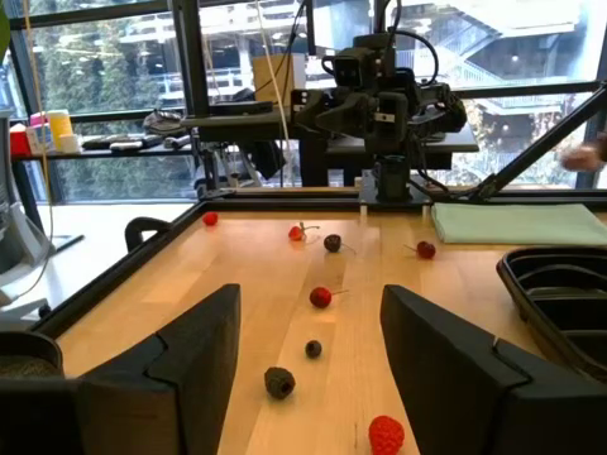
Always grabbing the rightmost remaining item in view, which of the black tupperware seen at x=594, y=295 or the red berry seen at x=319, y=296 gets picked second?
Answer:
The red berry.
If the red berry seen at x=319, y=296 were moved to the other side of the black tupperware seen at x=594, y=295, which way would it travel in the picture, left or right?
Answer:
Right.
